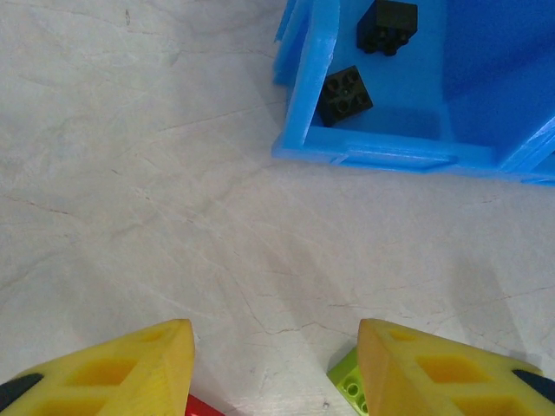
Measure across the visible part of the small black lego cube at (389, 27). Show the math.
Real size ≈ 4.1 cm
Endpoints: (358, 24), (415, 31)
Size in pixels = √((415 - 358)² + (31 - 24)²) = 57 px
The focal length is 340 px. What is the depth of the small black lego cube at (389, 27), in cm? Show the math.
Depth = focal length · real size / size in pixels = 340 · 4.1 / 57 = 24.5 cm
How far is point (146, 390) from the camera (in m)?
0.062
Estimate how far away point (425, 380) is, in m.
0.061
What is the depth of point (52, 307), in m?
0.215
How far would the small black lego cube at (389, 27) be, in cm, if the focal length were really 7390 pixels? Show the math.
Depth = focal length · real size / size in pixels = 7390 · 4.1 / 57 = 531.6 cm
